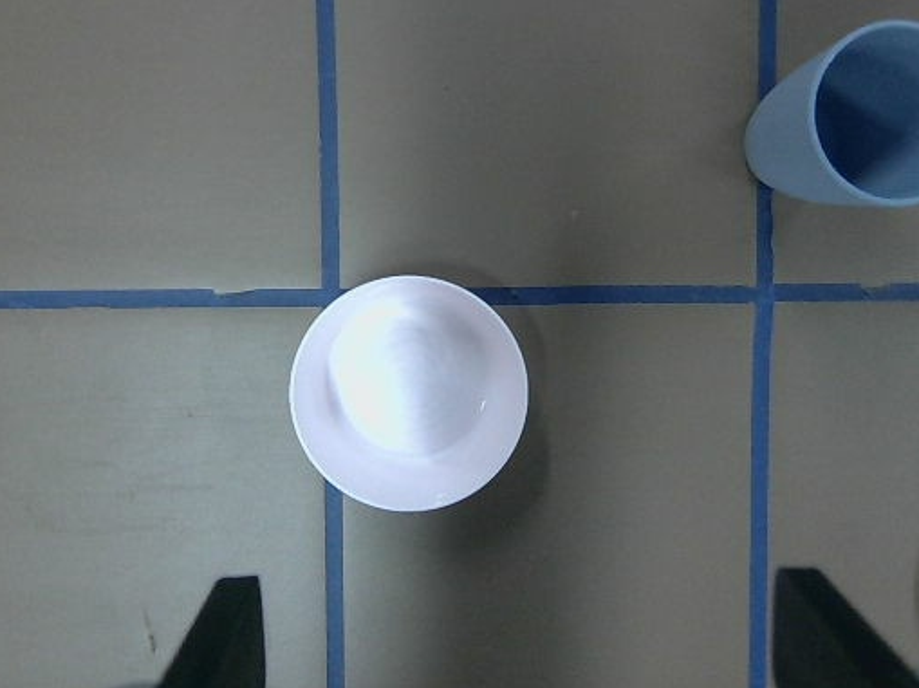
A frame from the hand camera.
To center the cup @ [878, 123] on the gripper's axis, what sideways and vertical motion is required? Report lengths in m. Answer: Right 0.204 m and up 0.111 m.
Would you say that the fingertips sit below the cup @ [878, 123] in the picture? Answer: Yes.
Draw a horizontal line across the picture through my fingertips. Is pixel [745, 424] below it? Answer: No.
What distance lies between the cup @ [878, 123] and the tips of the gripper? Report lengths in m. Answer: Roughly 0.364 m.
